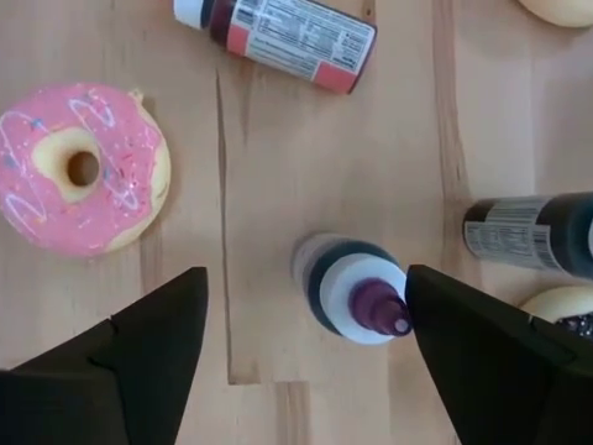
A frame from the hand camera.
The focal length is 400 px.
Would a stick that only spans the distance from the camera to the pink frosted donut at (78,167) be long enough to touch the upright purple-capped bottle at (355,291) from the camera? yes
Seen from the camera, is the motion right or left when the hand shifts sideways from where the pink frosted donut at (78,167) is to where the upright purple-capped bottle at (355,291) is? right
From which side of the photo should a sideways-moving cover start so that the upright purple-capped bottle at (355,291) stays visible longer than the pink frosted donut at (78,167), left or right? left
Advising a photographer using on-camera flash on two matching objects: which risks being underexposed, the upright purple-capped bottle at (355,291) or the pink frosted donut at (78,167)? the pink frosted donut
